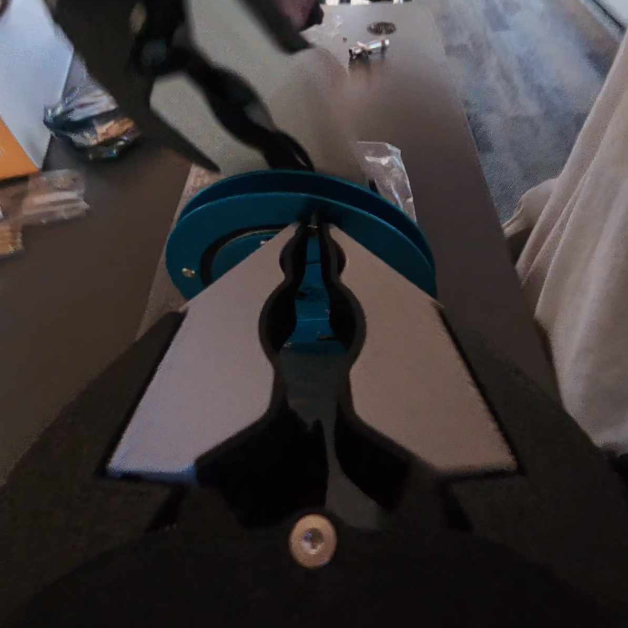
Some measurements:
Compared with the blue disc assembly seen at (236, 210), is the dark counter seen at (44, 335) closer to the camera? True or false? false
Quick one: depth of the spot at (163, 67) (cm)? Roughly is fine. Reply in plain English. The spot at (163, 67) is at a depth of 16 centimetres.
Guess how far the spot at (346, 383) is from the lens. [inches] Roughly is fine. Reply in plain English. The spot at (346, 383) has a depth from the camera of 3 inches.
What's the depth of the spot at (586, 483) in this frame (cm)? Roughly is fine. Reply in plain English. The distance between the lens and the spot at (586, 483) is 6 centimetres.
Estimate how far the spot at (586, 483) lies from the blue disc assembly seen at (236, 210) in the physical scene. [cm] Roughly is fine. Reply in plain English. A string stretched from the blue disc assembly seen at (236, 210) to the spot at (586, 483) would measure 12 centimetres.
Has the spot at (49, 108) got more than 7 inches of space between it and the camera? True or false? true
